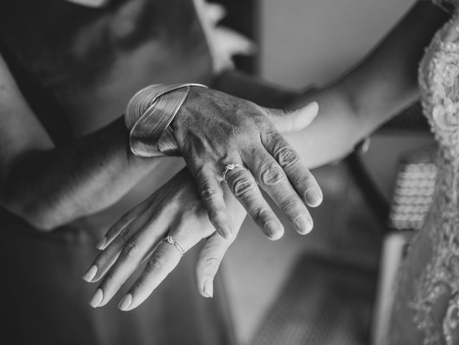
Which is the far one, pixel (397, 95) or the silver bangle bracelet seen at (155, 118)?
pixel (397, 95)
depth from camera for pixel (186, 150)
638 mm
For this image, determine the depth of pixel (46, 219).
763 mm
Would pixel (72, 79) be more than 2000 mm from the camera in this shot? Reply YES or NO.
NO
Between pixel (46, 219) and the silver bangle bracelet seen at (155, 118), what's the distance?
187 mm
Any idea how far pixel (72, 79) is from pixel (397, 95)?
359 mm
